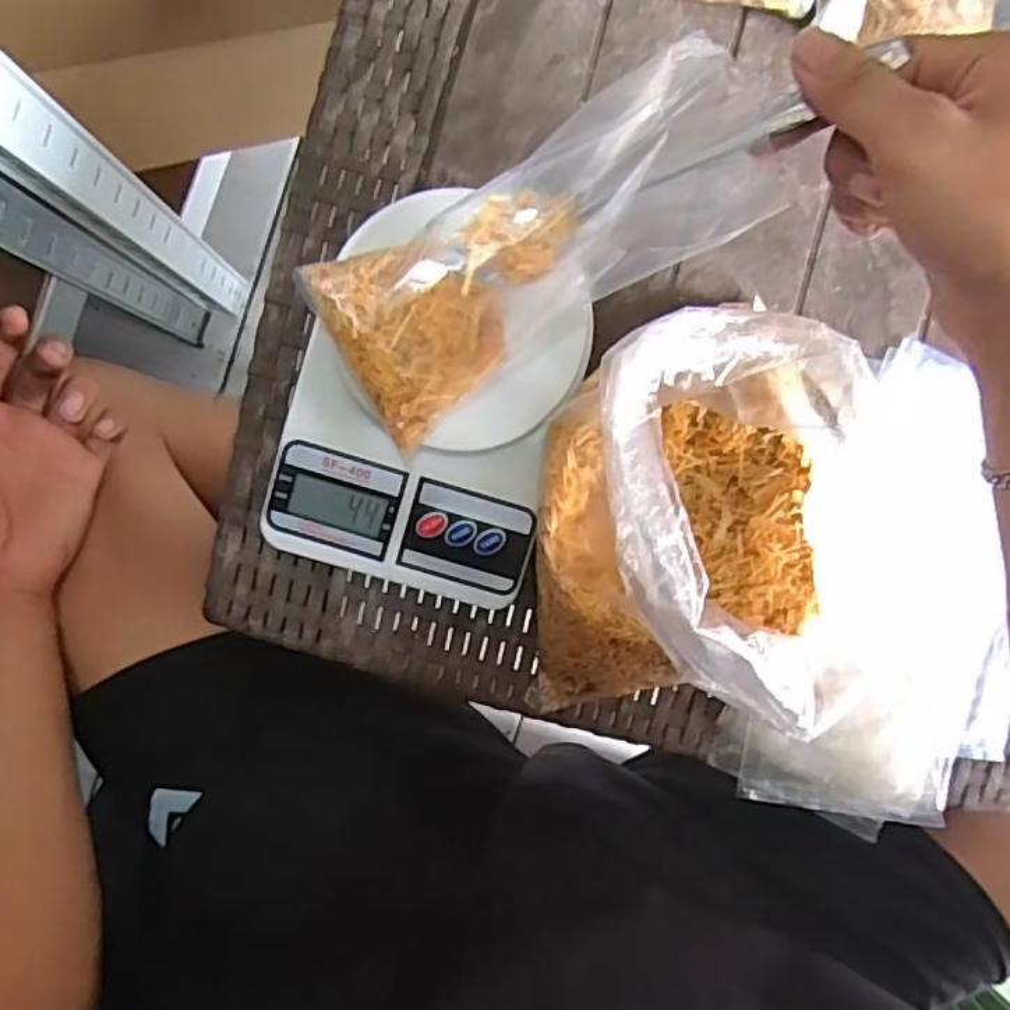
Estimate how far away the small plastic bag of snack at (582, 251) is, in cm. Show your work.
Edges: (357, 388), (800, 98)
Real size ≈ 21.0 cm
Size in pixels = √((800 - 357)² + (388 - 98)²) = 529 px
Focal length ≈ 800 px
Distance from the camera = focal length × real size / size in pixels = 800 × 21.0 / 529 = 31.8 cm
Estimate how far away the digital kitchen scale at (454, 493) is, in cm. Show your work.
Edges: (467, 189), (355, 572)
Real size ≈ 18.8 cm
Size in pixels = √((467 - 355)² + (572 - 189)²) = 399 px
Distance from the camera = focal length × real size / size in pixels = 800 × 18.8 / 399 = 37.7 cm
